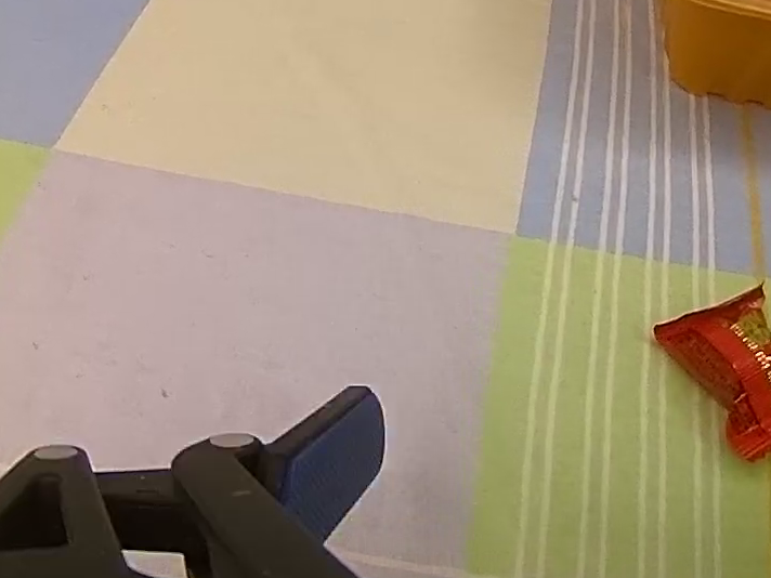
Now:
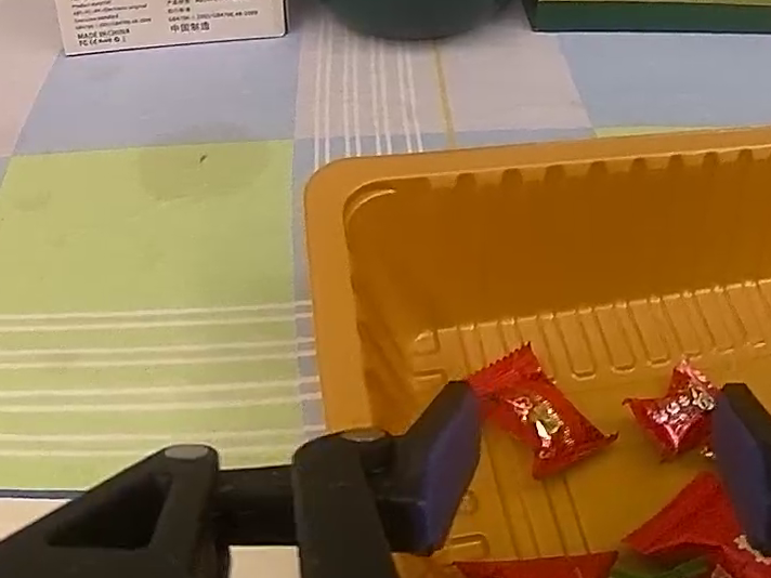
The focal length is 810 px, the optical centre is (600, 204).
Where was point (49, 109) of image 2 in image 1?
out of view
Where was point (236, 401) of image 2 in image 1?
out of view
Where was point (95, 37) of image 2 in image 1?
out of view
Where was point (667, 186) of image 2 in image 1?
out of view
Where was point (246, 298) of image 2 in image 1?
out of view
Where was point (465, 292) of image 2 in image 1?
out of view
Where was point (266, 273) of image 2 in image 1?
out of view
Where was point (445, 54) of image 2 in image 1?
out of view
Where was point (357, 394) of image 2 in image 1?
out of view
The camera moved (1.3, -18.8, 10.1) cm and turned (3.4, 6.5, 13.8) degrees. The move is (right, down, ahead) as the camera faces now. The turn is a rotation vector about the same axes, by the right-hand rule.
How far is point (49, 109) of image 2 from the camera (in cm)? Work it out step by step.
In image 1: out of view, so can't triangulate
Depth ~ 34.4 cm
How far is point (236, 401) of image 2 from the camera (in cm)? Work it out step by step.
In image 1: out of view, so can't triangulate
Depth ~ 26.2 cm
